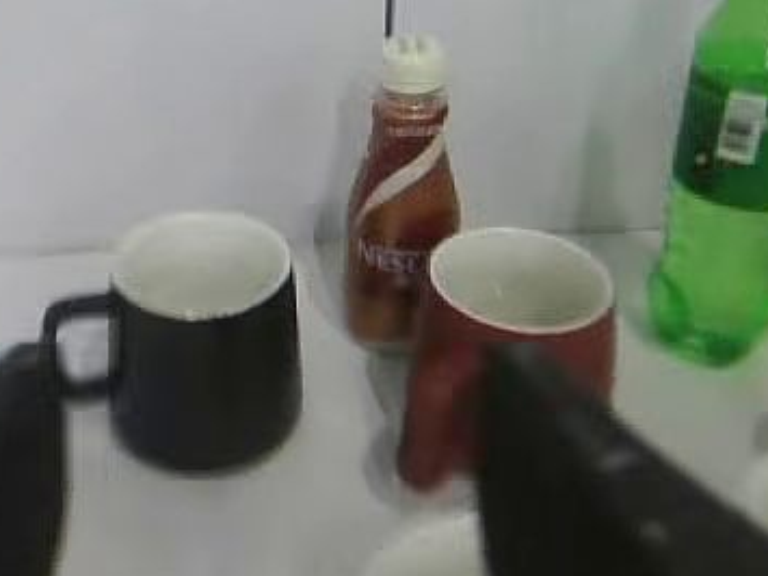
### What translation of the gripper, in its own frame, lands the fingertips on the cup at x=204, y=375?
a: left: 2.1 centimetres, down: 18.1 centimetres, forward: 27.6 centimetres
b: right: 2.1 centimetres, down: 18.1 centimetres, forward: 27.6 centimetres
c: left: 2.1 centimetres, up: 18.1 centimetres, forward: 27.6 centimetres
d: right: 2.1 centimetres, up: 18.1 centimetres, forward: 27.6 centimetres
a: left: 2.1 centimetres, down: 18.1 centimetres, forward: 27.6 centimetres

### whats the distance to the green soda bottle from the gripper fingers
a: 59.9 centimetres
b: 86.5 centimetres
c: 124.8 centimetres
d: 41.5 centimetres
d: 41.5 centimetres

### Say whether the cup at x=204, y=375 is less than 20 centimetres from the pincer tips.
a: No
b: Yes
a: No

